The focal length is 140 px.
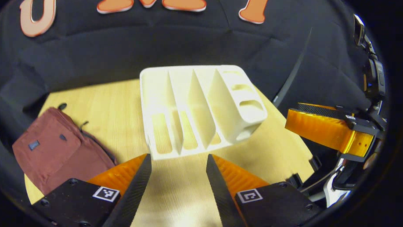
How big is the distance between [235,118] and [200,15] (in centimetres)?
42.5

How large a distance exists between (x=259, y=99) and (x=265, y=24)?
41.0 cm

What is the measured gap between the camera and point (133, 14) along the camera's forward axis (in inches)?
11.98

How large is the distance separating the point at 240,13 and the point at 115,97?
664 mm

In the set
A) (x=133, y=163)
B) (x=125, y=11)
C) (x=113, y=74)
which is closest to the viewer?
(x=133, y=163)

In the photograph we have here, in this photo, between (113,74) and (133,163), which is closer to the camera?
(133,163)

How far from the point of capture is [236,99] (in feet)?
1.303

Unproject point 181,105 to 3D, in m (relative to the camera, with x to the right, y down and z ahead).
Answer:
(-0.077, -0.034, 0.529)

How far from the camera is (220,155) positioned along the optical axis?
1.415ft

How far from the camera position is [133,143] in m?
0.402

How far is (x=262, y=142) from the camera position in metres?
0.486

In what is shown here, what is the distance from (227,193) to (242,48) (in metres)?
0.648

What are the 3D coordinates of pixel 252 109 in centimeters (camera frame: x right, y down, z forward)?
(15.3, -1.1, 39.4)

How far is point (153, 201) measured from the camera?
0.952ft

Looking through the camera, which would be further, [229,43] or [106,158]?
[229,43]

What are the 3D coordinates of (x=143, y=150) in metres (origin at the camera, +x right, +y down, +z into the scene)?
(-0.174, 0.134, 0.395)

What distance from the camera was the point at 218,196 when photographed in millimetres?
94

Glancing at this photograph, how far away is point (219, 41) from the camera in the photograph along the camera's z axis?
1.731 ft

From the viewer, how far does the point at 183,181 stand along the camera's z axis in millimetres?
354

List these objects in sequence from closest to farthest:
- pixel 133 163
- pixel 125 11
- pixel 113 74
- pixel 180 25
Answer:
pixel 133 163 < pixel 125 11 < pixel 180 25 < pixel 113 74

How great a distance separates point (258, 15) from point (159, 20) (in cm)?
40.2

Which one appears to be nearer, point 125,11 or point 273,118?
point 125,11

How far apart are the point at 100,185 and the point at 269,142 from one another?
0.541 metres
